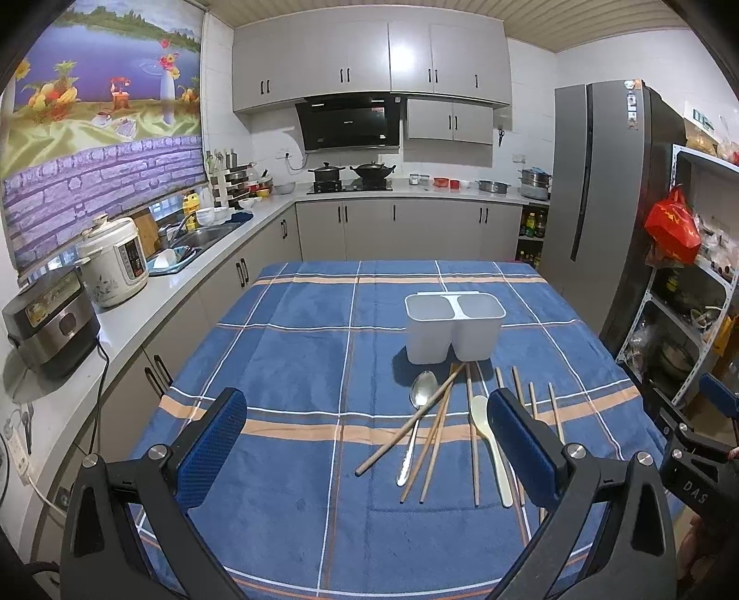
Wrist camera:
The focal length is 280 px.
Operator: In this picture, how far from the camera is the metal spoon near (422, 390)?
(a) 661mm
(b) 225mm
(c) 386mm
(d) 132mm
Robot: c
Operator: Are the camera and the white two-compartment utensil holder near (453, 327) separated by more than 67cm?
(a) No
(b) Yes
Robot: a
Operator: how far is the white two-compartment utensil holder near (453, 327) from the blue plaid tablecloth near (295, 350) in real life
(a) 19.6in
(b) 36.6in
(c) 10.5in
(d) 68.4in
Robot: c
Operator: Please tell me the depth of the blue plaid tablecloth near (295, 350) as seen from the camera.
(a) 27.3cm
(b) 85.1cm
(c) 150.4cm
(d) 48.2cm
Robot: d
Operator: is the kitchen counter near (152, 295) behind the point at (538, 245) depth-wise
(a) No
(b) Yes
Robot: a
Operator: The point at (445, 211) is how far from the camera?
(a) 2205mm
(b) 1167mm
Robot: a
